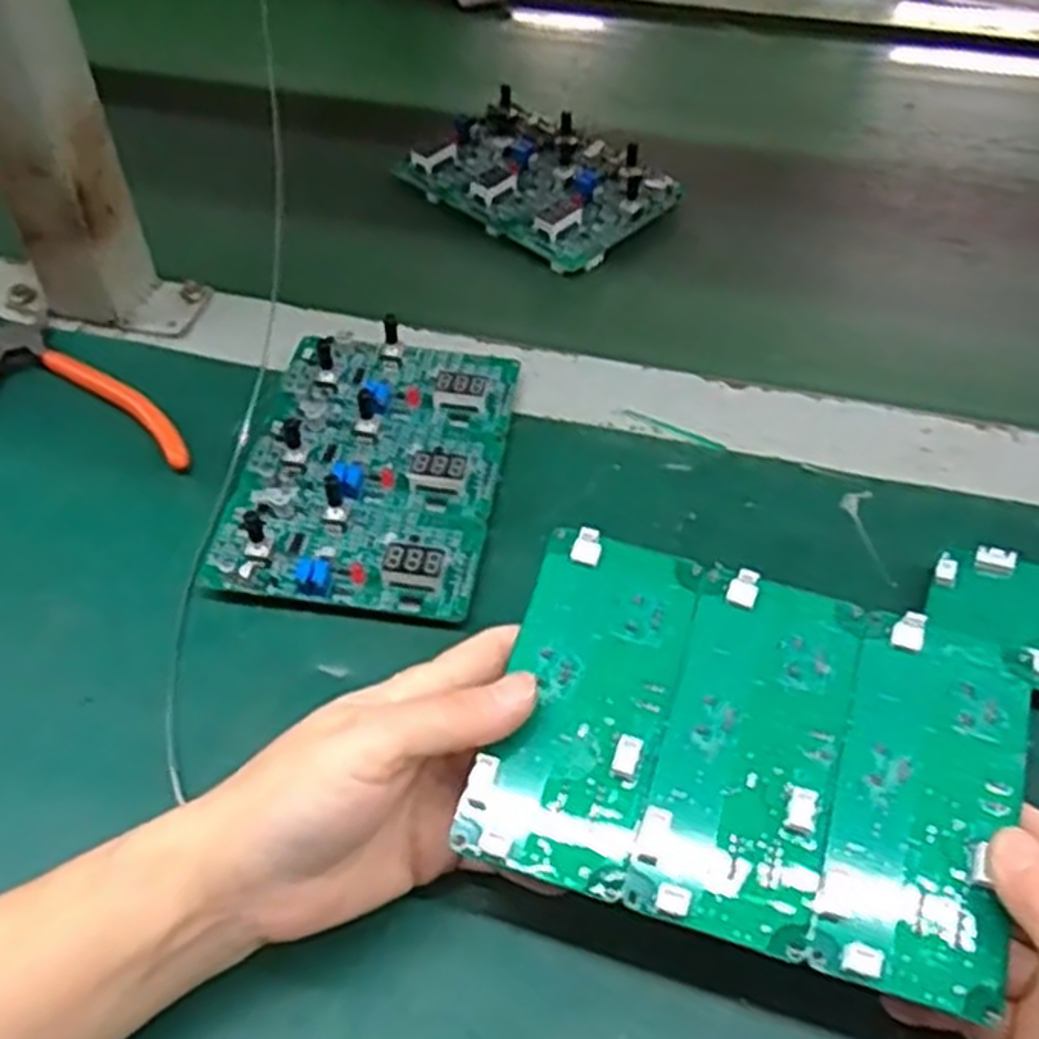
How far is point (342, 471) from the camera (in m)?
0.418
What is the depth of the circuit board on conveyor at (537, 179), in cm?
57.9
